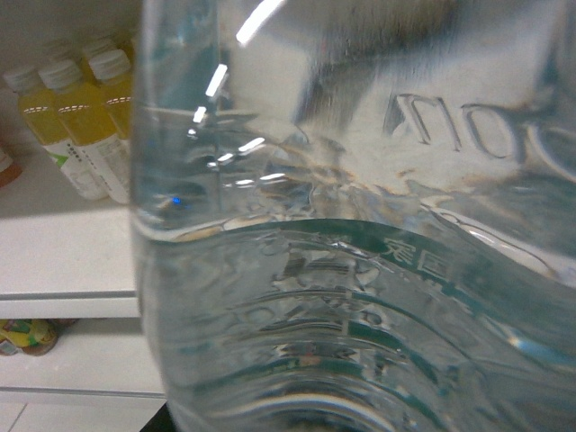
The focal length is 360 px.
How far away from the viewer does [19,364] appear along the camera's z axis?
0.700 m

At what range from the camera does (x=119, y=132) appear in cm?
42.3

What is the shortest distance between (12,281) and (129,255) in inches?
6.01

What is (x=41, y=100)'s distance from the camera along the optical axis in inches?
17.00

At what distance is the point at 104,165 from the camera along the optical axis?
1.468 feet

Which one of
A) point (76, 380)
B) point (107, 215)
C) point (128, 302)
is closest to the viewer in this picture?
point (128, 302)

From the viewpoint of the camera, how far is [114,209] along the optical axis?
0.501 metres

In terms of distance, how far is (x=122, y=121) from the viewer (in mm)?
407

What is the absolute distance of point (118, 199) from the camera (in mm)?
488

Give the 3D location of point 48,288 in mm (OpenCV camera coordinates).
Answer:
(-285, 75, 413)

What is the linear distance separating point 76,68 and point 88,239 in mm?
206

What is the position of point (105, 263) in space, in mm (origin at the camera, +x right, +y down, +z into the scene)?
(-224, 47, 424)

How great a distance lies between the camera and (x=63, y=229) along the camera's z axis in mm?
493

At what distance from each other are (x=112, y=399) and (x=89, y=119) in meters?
0.476

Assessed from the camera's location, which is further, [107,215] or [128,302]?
[107,215]

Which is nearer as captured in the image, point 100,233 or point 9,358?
point 100,233

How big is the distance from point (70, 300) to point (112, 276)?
0.052 m
